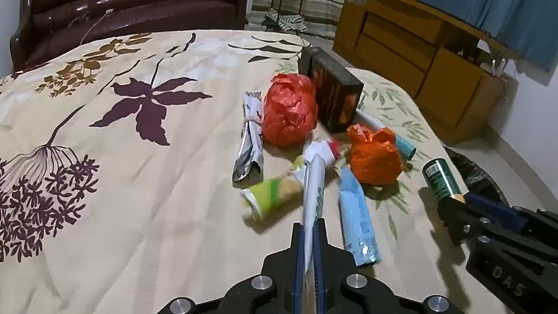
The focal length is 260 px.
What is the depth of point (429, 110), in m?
1.44
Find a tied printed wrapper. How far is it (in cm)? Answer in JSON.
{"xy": [248, 166], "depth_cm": 18.4}
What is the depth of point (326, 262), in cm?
9.0
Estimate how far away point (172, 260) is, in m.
0.13
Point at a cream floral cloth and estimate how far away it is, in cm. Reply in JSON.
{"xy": [103, 207], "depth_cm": 13.7}
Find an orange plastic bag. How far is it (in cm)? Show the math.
Position in the image: (376, 161)
Opposite edges: (373, 132), (377, 185)
Size in pixels = √((377 − 373)² + (185 − 132)²) = 53 px
True size ≈ 4.1 cm
Depth = focal length × true size / size in pixels = 260 × 4.1 / 53 = 20.1 cm
